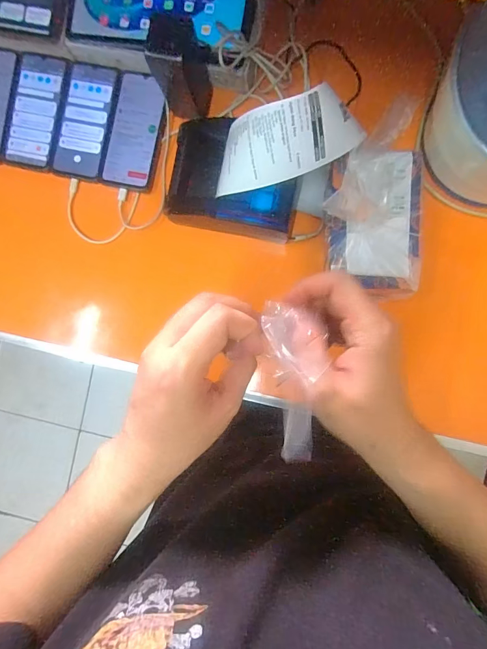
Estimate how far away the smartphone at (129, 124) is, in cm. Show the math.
Edge pixels: (148, 75), (124, 188)
True size across the view ≈ 16.5 cm
Apparent size = √((148 - 124)² + (188 - 75)²) = 116 px
Focal length ≈ 370 px
Distance = focal length × true size / apparent size = 370 × 16.5 / 116 = 52.6 cm
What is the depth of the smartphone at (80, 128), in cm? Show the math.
Edge pixels: (96, 66), (74, 177)
True size across the view ≈ 16.5 cm
Apparent size = √((96 - 74)² + (177 - 66)²) = 113 px
Distance = focal length × true size / apparent size = 370 × 16.5 / 113 = 54.0 cm
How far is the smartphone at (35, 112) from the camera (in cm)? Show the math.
Edge pixels: (45, 56), (25, 167)
True size across the view ≈ 16.4 cm
Apparent size = √((45 - 25)² + (167 - 56)²) = 113 px
Distance = focal length × true size / apparent size = 370 × 16.4 / 113 = 53.7 cm
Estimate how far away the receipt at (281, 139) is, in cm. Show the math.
Edge pixels: (216, 188), (365, 133)
True size across the view ≈ 17.5 cm
Apparent size = √((365 - 216)² + (188 - 133)²) = 159 px
Distance = focal length × true size / apparent size = 370 × 17.5 / 159 = 40.7 cm
